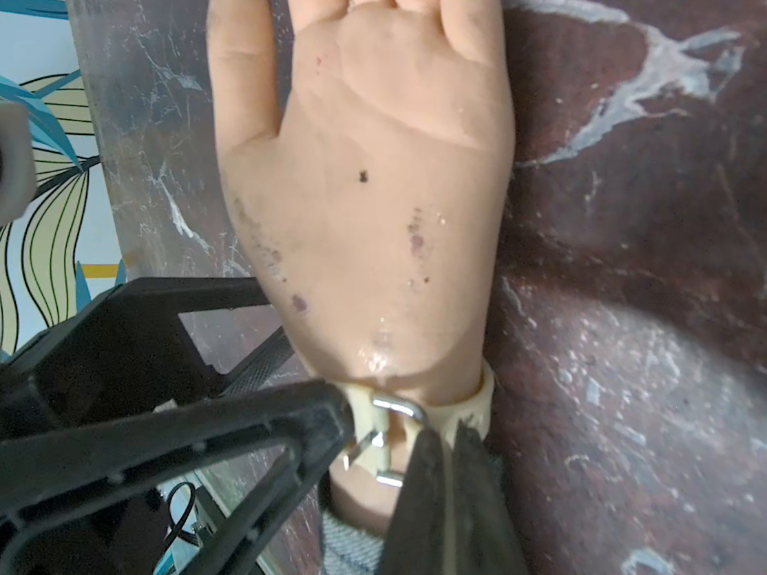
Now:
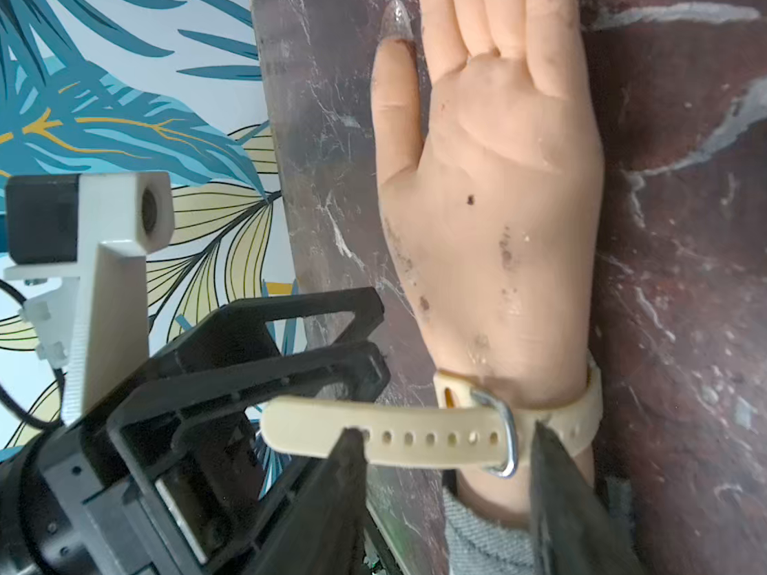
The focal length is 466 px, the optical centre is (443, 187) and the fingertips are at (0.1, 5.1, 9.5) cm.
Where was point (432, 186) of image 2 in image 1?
[307, 158]
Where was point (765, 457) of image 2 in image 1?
[609, 429]
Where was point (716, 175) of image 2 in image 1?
[581, 171]
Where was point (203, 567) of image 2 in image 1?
out of view
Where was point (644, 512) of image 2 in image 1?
[506, 485]
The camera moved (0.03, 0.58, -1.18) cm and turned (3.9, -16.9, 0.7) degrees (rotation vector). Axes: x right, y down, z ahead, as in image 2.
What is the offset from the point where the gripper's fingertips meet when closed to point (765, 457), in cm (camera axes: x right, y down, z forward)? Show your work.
Match in image 1: (609, 429)
Lens distortion: small
With the camera's turn undone = (609, 429) rotated by (-3.9, 16.9, -0.7) degrees = (805, 516)
Shift in y = 516 - 457 = 59 px
Pixels from centre = 516 - 187 = 329 px
Depth = (focal length * move down - pixels from centre * move ahead) / shift = (466 * 0.58 - 329 * (-1.18)) / 59 = (270.28 - (-388.22)) / 59 = 658.5 / 59 = 11.2 cm
Right of the camera ≈ 7.8 cm
Down from the camera ≈ 6.1 cm
From the fingertips = (right, down, depth) - fingertips = (7.8, 6.1, 11.2) - (0.1, 5.1, 9.5) = (7.7, 1.0, 1.7) cm
Between the fingers? no
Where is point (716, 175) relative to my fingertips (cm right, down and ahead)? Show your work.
Match in image 1: (581, 171)
Lens distortion: small
With the camera's turn undone = (581, 171) rotated by (-3.9, 16.9, -0.7) degrees = (750, 200)
Shift in x = 750 - 716 = 34 px
Pixels from centre = 750 - 443 = 307 px
Depth = (focal length * move right - pixels from centre * move ahead) / shift = (466 * 0.03 - 307 * (-1.18)) / 34 = (13.98 - (-362.26)) / 34 = 376.24 / 34 = 11.1 cm
Right of the camera = (x - centre x) * depth / focal length = (716 - 443) * 11.1 / 466 = 6.5 cm
Down from the camera = (y - centre y) * depth / focal length = (175 - 187) * 11.1 / 466 = -0.3 cm
From the fingertips = (right, down, depth) - fingertips = (6.5, -0.3, 11.1) - (0.1, 5.1, 9.5) = (6.4, -5.4, 1.6) cm
Between the fingers? no
